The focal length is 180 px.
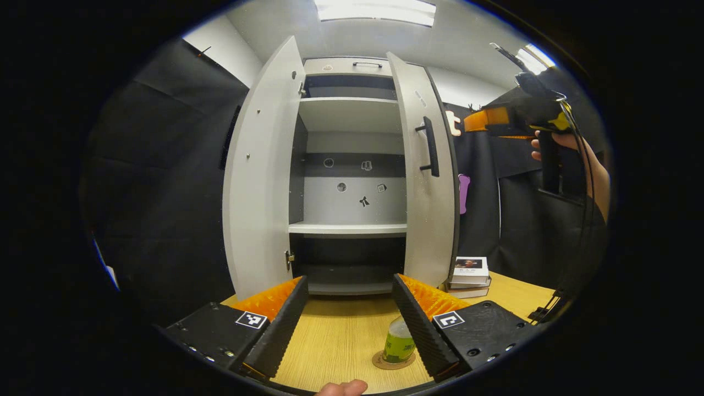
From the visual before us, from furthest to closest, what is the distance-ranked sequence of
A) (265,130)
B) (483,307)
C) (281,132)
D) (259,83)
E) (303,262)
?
1. (303,262)
2. (281,132)
3. (265,130)
4. (259,83)
5. (483,307)

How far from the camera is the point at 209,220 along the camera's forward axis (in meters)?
0.736

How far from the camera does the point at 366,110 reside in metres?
0.539

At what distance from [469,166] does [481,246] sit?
26.17 inches

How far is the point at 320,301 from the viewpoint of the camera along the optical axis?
1.833 feet

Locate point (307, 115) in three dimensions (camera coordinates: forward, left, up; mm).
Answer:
(555, 175, 351)

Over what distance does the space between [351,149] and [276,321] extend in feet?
2.382

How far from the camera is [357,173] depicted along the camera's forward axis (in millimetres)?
724

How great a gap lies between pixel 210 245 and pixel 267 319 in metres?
1.037

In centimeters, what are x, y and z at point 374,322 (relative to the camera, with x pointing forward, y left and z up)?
(43.3, -6.0, -43.2)

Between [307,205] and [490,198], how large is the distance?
4.002 ft

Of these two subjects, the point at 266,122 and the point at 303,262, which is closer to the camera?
the point at 266,122

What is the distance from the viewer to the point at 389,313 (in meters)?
0.484

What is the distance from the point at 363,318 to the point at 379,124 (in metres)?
0.802

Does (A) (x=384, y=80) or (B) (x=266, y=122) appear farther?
(A) (x=384, y=80)

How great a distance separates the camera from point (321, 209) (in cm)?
71.9

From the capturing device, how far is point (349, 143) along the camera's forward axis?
0.717 m

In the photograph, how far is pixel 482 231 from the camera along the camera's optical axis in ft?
3.353

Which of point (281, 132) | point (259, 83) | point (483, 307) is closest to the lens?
point (483, 307)

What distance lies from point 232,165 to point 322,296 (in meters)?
0.632

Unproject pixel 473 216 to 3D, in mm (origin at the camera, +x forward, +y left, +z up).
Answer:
(1045, -820, -124)

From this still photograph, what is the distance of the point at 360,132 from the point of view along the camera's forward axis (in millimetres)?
718
